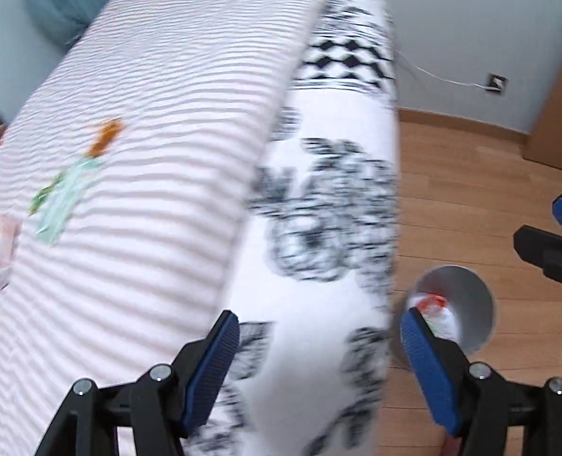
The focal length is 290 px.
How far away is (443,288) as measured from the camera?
0.70m

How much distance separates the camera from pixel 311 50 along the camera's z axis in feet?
1.56

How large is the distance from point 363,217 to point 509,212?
1.02m

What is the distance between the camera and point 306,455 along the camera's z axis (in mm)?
179

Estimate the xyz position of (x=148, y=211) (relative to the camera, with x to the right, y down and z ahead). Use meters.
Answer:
(-0.130, -0.017, 0.264)

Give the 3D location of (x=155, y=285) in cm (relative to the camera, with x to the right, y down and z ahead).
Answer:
(-10.8, 4.7, 22.8)

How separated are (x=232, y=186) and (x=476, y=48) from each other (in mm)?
1134

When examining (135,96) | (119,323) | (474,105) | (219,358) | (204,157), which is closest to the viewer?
(219,358)

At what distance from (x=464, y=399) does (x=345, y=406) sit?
0.17 m

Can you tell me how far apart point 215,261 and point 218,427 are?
150 millimetres

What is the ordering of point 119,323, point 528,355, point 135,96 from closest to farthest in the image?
point 119,323 < point 135,96 < point 528,355

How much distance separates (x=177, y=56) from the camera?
48.1 centimetres

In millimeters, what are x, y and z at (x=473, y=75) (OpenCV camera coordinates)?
(761, -652, 886)

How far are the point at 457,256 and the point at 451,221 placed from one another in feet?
0.46

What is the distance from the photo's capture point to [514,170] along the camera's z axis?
0.98m

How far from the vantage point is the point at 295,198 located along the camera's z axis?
0.993ft

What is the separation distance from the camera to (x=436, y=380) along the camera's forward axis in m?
0.07

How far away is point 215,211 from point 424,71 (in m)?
1.13

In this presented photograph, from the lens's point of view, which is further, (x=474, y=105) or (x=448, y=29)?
(x=474, y=105)

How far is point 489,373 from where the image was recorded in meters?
0.06

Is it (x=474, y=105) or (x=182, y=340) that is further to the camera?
(x=474, y=105)

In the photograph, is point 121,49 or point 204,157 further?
point 121,49

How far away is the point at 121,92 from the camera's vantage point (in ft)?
1.67
